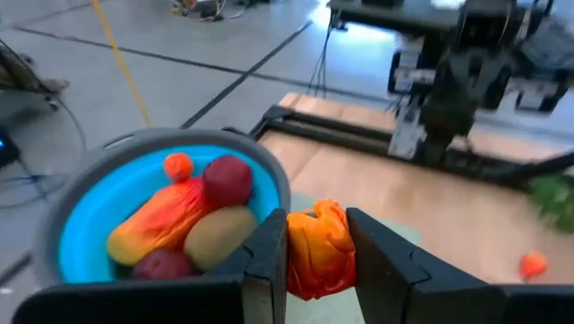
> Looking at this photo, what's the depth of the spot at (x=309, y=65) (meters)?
2.830 m
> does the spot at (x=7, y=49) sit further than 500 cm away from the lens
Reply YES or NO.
NO
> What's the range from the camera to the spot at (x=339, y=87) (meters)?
2.515 m
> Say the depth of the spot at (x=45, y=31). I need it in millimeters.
3667 mm
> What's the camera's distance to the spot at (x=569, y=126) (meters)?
2.143 m
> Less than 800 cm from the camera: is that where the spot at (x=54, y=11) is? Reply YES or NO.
YES
